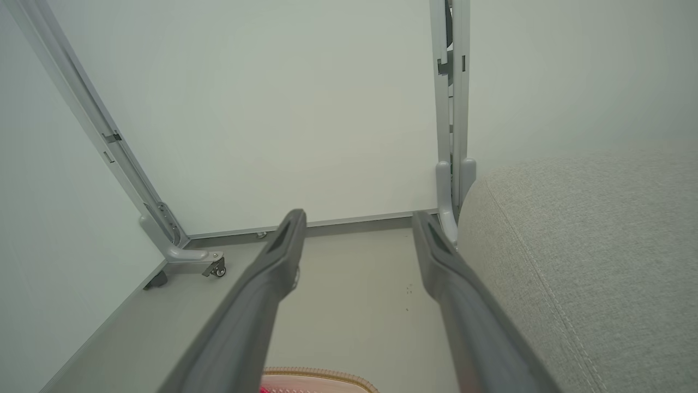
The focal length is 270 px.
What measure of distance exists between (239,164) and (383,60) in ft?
1.723

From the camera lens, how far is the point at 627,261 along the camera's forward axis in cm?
24.1

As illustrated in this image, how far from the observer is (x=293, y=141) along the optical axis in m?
0.783

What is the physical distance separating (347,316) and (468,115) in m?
0.600

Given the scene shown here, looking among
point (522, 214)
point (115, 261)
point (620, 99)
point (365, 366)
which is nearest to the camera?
point (522, 214)

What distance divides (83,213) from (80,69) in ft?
1.365

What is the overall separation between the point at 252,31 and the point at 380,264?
706 mm

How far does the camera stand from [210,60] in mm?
692

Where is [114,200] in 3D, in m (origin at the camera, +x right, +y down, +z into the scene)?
(-0.683, 0.017, 0.764)

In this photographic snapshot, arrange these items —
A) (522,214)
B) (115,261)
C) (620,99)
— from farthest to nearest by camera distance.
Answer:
1. (115,261)
2. (620,99)
3. (522,214)

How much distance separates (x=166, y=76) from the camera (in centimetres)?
72.5

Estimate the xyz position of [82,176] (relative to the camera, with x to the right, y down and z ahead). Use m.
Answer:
(-0.708, -0.050, 0.687)

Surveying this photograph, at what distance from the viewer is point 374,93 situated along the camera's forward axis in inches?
27.32

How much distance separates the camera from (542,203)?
0.350m

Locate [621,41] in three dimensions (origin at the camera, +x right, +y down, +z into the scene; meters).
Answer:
(0.616, -0.345, 0.566)

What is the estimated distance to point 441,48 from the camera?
2.065ft

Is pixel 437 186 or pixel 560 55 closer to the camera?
pixel 560 55

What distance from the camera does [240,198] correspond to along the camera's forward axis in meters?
0.910

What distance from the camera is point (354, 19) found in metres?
0.615

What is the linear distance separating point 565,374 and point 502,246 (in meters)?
0.159

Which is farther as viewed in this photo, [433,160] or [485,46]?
[433,160]

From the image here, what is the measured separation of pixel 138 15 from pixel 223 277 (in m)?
0.783

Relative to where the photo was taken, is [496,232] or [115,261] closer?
[496,232]
